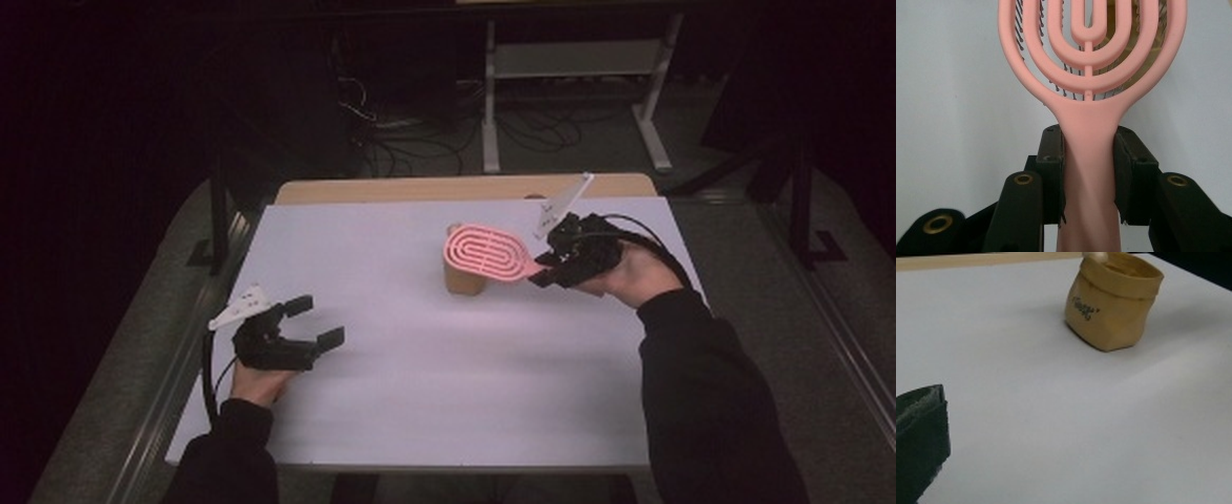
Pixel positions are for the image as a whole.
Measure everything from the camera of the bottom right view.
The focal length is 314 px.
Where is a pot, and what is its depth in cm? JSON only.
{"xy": [1111, 301], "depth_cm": 27.5}
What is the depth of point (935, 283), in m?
0.34
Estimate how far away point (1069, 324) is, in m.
0.33
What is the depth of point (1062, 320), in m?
0.34
